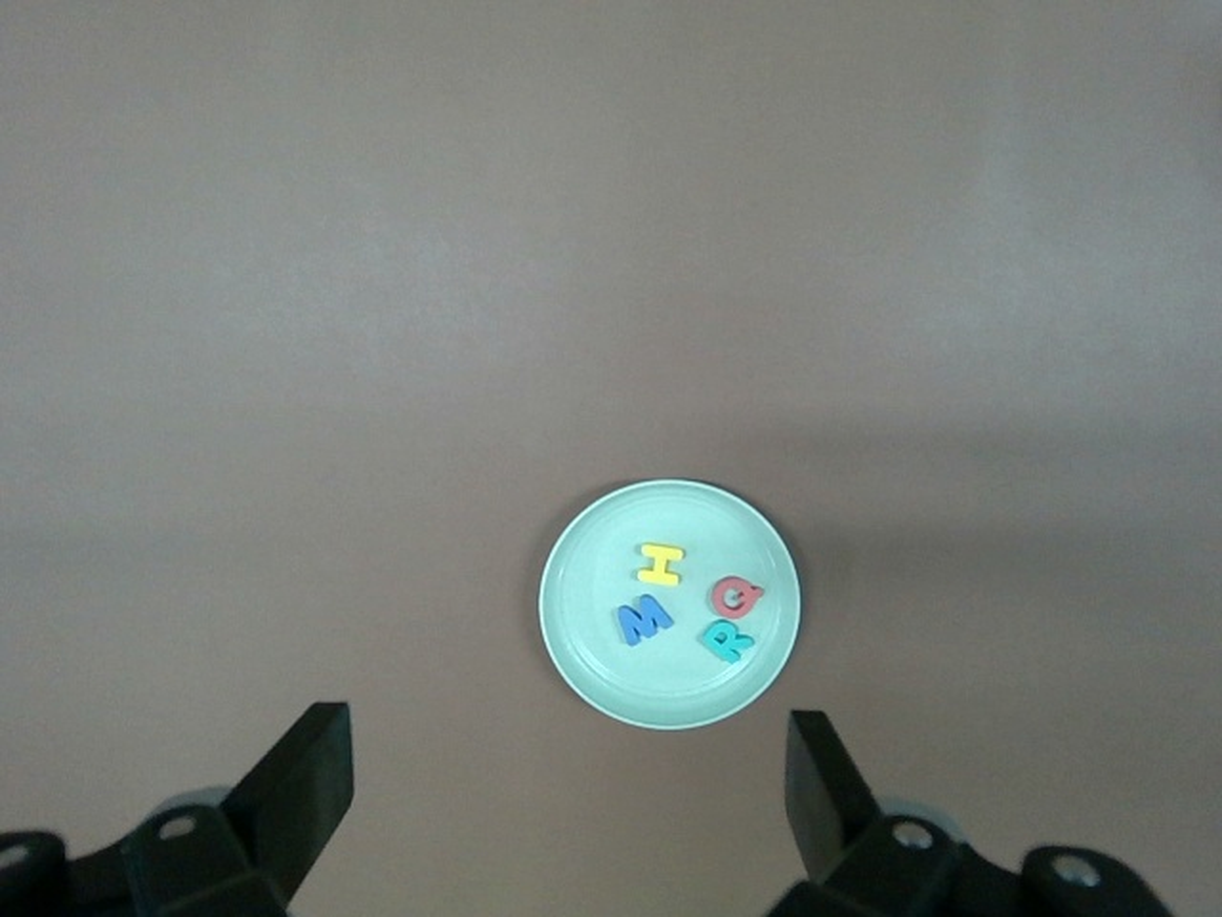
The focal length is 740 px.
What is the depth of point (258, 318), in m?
0.559
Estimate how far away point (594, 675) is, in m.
0.590
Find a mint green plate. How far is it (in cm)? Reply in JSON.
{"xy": [663, 682], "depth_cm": 59.4}
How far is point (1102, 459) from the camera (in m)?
0.572
